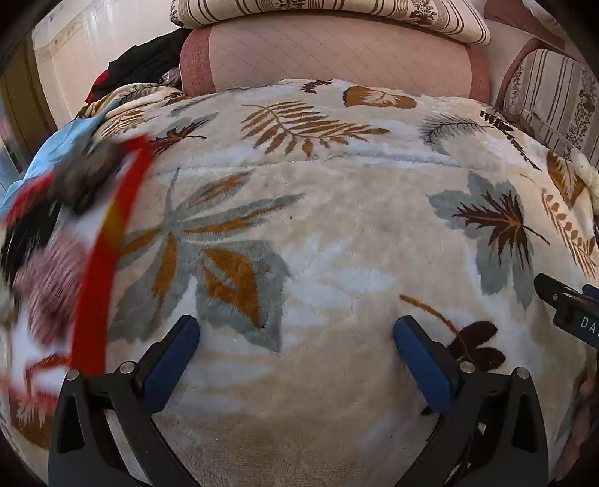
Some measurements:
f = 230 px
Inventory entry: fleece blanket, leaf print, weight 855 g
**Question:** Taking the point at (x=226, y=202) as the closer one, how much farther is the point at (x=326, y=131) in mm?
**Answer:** 57

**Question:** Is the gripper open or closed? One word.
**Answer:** Open

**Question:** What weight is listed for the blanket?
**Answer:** The listed weight is 855 g.

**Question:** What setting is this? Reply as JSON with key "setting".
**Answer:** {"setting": "bedroom"}

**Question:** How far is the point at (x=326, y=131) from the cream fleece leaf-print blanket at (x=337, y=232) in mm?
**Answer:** 133

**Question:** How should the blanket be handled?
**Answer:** Pinch a fold of the soft fabric and lift it slowly so it doesn't snag.

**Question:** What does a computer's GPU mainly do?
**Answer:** Processes graphics and parallel calculations

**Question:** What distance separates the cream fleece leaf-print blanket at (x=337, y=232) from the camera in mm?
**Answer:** 139

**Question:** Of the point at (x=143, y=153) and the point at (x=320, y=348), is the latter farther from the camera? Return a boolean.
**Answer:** False

